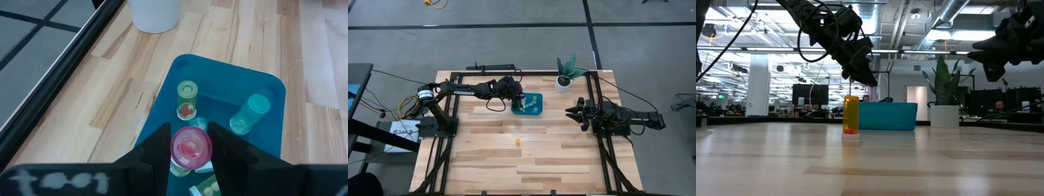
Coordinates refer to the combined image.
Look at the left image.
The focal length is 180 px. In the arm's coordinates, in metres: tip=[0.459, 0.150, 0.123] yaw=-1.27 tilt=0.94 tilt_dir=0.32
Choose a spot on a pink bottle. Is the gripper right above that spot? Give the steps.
Pink bottle: pixel (191, 147)
Where the gripper would land: (191, 130)
Gap right in the picture ≈ -0.001 m
Gap up in the picture ≈ -0.014 m
Picture right, in the arm's axes = (cos(yaw), sin(yaw)) = (cos(-1.27), sin(-1.27)) = (0.296, -0.955)
Picture up, in the arm's axes = (-sin(yaw), cos(yaw)) = (0.955, 0.296)
Move = gap right × picture right + gap up × picture up = -0.001 × (0.296, -0.955) + (-0.014) × (0.955, 0.296) = (-0.014, -0.003) m
Target = tip + move = (0.459, 0.150) + (-0.014, -0.003) = (0.445, 0.147) m
Distance to move = √((-0.014)² + (-0.003)²) = 0.014 m
Lined up (within 0.02 m)? 0.014 < 0.02, so yes
